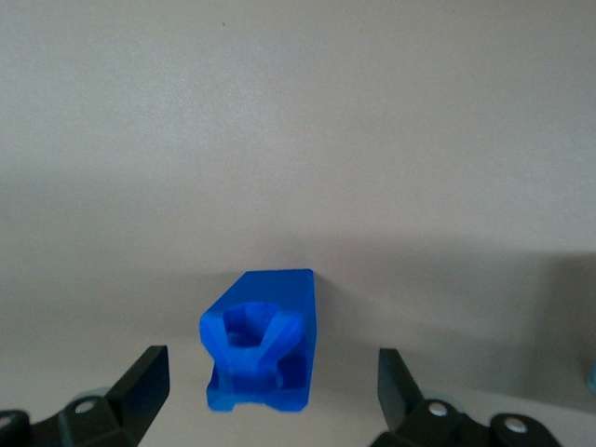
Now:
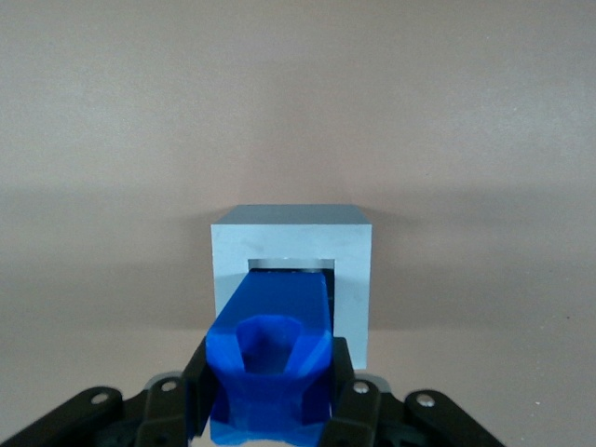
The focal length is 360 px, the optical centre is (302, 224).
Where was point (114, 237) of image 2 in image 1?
[463, 257]
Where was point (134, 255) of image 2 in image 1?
[481, 286]
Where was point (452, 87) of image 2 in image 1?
out of view
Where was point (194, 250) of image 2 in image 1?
[561, 295]
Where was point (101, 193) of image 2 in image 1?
[466, 200]
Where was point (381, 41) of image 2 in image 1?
out of view
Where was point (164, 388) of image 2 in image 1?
on the gripper
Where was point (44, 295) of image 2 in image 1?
[346, 313]
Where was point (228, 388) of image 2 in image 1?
moved
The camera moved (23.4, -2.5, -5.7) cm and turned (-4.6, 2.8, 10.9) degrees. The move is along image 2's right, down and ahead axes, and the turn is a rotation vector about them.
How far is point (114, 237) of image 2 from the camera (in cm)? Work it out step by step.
Same point in image 1: (463, 257)
Lens distortion: small
Corrected for the turn = (463, 257) rotated by (4.6, -2.8, -10.9) degrees = (443, 199)
Parallax in x = 443 − 114 = 329 px
Pixels from centre = 443 − 302 = 141 px
Depth = (focal length × move right − pixels from centre × move ahead) / parallax = (360 × 23.4 − 141 × (-5.7)) / 329 = (8424 − (-803.7)) / 329 = 9227.7 / 329 = 28.0 cm
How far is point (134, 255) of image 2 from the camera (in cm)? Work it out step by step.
Same point in image 1: (481, 286)
Lens distortion: small
Corrected for the turn = (481, 286) rotated by (4.6, -2.8, -10.9) degrees = (464, 224)
Parallax in x = 464 − 134 = 330 px
Pixels from centre = 464 − 302 = 162 px
Depth = (focal length × move right − pixels from centre × move ahead) / parallax = (360 × 23.4 − 162 × (-5.7)) / 330 = (8424 − (-923.4)) / 330 = 9347.4 / 330 = 28.3 cm
